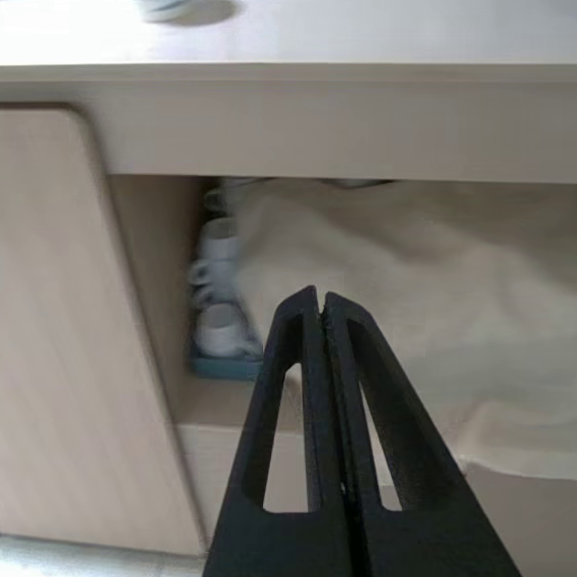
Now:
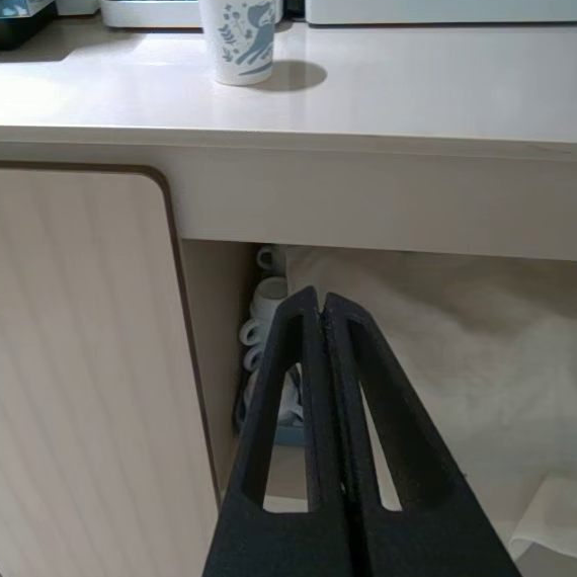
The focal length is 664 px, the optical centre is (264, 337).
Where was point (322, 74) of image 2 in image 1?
[241, 7]
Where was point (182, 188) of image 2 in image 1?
[106, 123]
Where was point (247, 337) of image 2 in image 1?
[196, 277]
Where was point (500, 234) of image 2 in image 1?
[403, 158]
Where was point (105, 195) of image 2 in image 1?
[30, 133]
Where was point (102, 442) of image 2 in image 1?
[58, 379]
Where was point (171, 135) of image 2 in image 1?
[85, 70]
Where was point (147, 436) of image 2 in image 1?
[98, 371]
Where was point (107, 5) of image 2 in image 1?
out of view
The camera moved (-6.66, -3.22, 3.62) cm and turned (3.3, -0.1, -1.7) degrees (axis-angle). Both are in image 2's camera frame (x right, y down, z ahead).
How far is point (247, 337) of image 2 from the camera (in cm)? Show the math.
Same point in image 1: (196, 277)
Lens distortion: small
Without the rotation = (196, 277) rotated by (-3.3, 0.1, 1.7) degrees = (199, 313)
Shift in x = 199 − 247 = -48 px
Pixels from centre = 199 − 264 = -65 px
Depth = (focal length × move right − pixels from centre × move ahead) / shift = (664 × (-6.66) − (-65) × 3.62) / (-48) = (-4422.24 − (-235.3)) / (-48) = -4186.94 / (-48) = 87.2 cm
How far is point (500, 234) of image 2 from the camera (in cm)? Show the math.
Same point in image 1: (403, 158)
Lens distortion: small
Without the rotation = (403, 158) rotated by (-3.3, 0.1, 1.7) degrees = (407, 203)
Shift in x = 407 − 500 = -93 px
Pixels from centre = 407 − 264 = 143 px
Depth = (focal length × move right − pixels from centre × move ahead) / shift = (664 × (-6.66) − 143 × 3.62) / (-93) = (-4422.24 − 517.66) / (-93) = -4939.9 / (-93) = 53.1 cm
